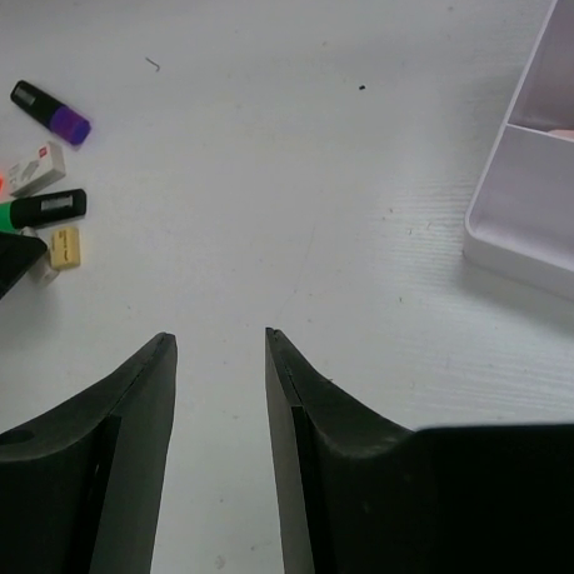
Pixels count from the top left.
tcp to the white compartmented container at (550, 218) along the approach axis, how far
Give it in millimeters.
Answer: about 123 mm
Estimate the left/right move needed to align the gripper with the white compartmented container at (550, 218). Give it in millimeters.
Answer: 185 mm right
